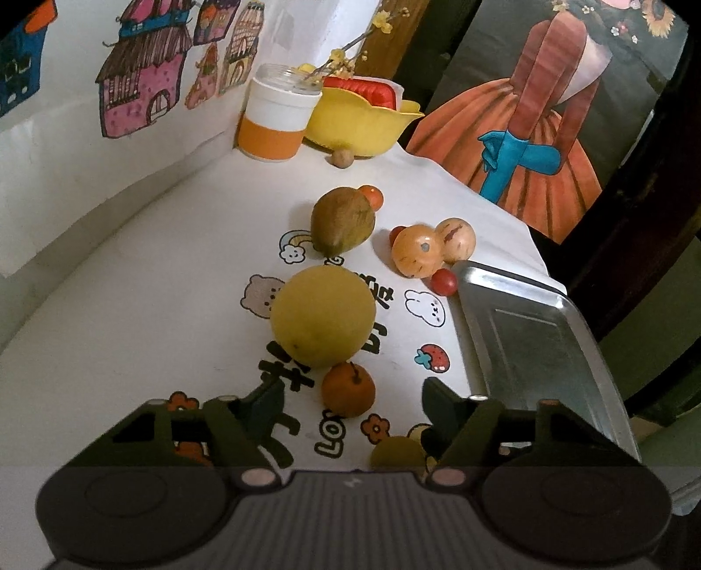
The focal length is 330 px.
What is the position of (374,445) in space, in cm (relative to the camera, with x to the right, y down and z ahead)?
(1.2, 7.9, 17.0)

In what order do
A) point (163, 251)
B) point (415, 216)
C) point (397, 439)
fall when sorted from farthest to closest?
point (415, 216)
point (163, 251)
point (397, 439)

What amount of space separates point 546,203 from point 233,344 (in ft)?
3.154

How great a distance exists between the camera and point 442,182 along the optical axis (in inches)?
20.80

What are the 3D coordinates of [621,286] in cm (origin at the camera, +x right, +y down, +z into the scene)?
(79.8, -5.5, 72.0)

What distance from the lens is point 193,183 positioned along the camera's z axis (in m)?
0.267

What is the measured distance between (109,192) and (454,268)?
1.001ft

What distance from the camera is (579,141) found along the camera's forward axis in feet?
2.156

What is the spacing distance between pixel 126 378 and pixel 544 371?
1.090ft

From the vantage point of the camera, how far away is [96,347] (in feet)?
0.452

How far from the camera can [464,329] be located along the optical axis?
269 mm

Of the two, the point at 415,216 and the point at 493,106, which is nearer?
the point at 415,216

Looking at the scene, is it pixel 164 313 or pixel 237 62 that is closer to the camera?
pixel 164 313

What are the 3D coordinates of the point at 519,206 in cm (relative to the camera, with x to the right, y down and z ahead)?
(49.0, -28.8, 83.6)

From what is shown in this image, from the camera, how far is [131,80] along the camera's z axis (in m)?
0.127

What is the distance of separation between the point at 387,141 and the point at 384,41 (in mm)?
235

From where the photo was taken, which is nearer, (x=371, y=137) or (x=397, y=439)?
(x=397, y=439)

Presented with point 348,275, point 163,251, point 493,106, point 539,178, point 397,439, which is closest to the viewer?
point 397,439

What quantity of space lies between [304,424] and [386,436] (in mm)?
48

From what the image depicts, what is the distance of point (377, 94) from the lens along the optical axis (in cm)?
37.1

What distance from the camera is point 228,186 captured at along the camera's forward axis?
285 millimetres

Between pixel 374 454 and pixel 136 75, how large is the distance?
262 millimetres

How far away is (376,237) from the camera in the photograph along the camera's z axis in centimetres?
31.7
